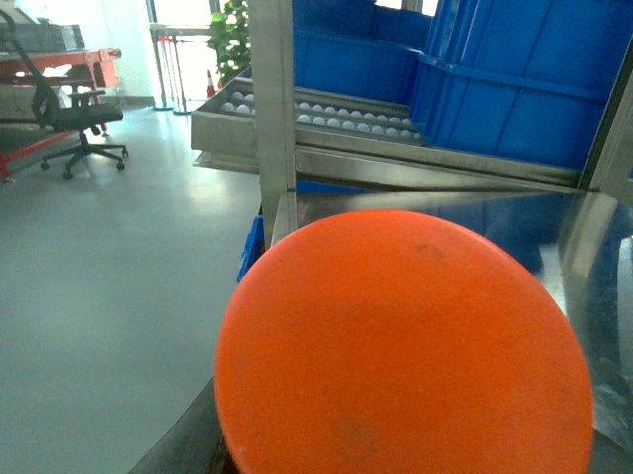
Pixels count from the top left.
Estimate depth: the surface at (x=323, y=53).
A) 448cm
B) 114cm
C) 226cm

B

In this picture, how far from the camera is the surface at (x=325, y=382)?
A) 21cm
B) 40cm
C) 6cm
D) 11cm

C

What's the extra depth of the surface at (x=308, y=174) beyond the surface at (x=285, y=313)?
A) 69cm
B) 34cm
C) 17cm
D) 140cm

A

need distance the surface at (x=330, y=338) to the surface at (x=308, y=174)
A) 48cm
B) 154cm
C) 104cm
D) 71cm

D

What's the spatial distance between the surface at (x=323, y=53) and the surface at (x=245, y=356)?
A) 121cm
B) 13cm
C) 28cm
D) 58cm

A

